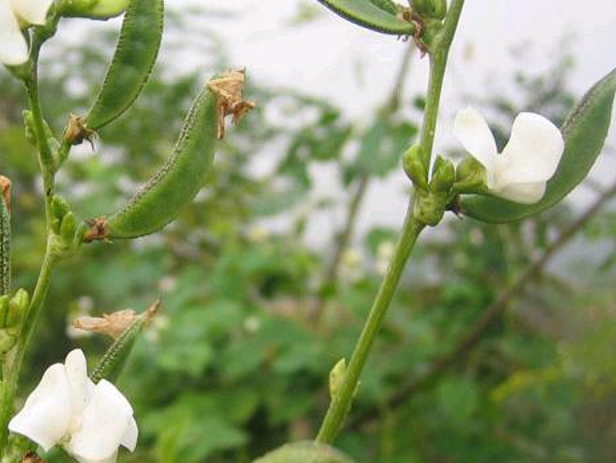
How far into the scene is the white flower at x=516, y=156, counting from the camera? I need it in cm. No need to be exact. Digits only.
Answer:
28
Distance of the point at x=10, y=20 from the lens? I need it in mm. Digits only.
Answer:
261
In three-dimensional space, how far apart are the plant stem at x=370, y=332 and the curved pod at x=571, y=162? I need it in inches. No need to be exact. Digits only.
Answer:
2
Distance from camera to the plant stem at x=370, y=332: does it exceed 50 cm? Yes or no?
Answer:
No.
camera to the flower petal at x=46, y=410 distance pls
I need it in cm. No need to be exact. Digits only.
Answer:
26
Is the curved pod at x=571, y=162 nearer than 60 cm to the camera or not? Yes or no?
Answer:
Yes.
